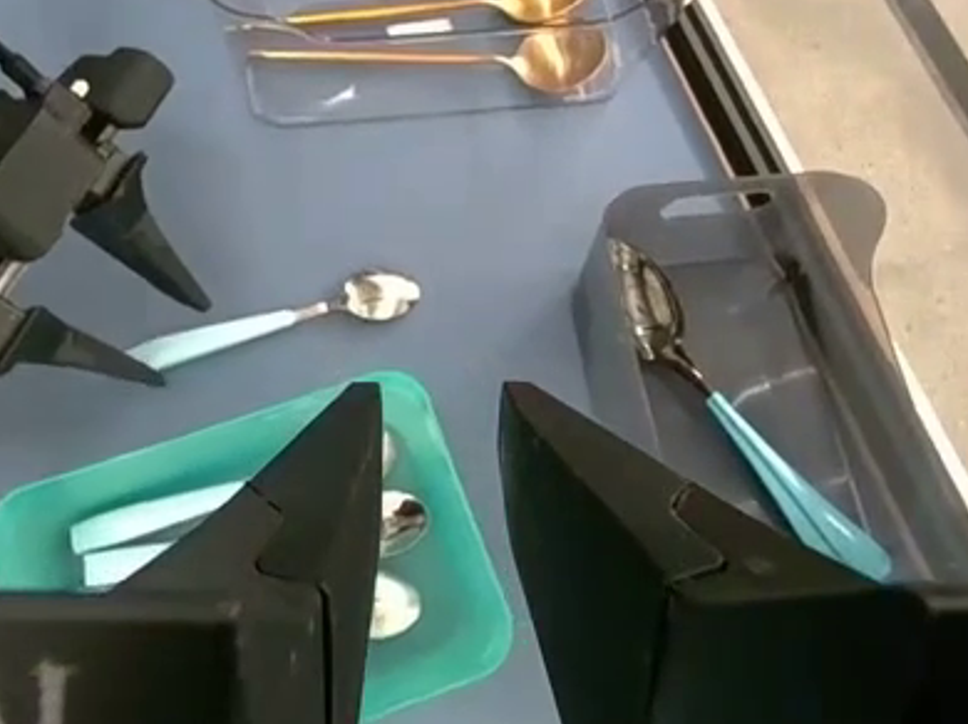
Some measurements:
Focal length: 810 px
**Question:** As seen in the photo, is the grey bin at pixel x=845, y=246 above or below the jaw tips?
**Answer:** above

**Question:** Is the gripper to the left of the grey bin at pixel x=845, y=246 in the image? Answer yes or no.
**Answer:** yes

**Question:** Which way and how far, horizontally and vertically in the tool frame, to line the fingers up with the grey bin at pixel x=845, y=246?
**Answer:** 0.214 meters to the right and 0.063 meters down

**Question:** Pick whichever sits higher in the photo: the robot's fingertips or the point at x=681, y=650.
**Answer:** the robot's fingertips

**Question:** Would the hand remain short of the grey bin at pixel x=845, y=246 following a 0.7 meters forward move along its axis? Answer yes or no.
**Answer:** no

